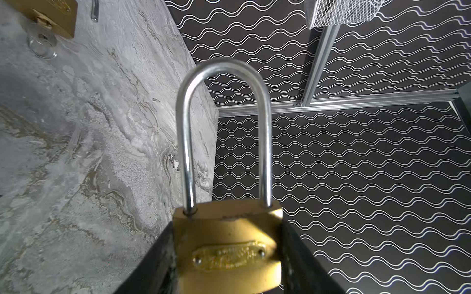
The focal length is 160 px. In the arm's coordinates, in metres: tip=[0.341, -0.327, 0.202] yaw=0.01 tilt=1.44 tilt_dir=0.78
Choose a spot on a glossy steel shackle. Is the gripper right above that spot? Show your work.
Glossy steel shackle: at (186, 152)
Spot straight below the gripper: (230, 232)
Error right in the image ≈ -0.022 m
Error up in the image ≈ 0.040 m
Image right, in the arm's axes = (cos(yaw), sin(yaw)) = (cos(0.01), sin(0.01)) = (1.000, 0.010)
Image up, in the arm's axes = (-sin(yaw), cos(yaw)) = (-0.010, 1.000)
Move = error right · image right + error up · image up = -0.022 · (1.000, 0.010) + 0.040 · (-0.010, 1.000) = (-0.022, 0.040) m
Target = tip + move = (0.341, -0.327) + (-0.022, 0.040) = (0.319, -0.287) m
Length of the move = √((-0.022)² + 0.040²) = 0.046 m
Lined up (within 0.02 m)? 0.046 ≥ 0.02, so no
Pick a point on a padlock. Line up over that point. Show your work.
Padlock: at (229, 254)
Spot straight below the gripper: (230, 232)
Error right in the image ≈ -0.006 m
Error up in the image ≈ -0.008 m
Image right, in the arm's axes = (cos(yaw), sin(yaw)) = (cos(0.01), sin(0.01)) = (1.000, 0.010)
Image up, in the arm's axes = (-sin(yaw), cos(yaw)) = (-0.010, 1.000)
Move = error right · image right + error up · image up = -0.006 · (1.000, 0.010) + (-0.008) · (-0.010, 1.000) = (-0.006, -0.008) m
Target = tip + move = (0.341, -0.327) + (-0.006, -0.008) = (0.335, -0.335) m
Length of the move = √((-0.006)² + (-0.008)²) = 0.010 m
Lined up before moving (within 0.02 m)? 0.010 < 0.02, so yes
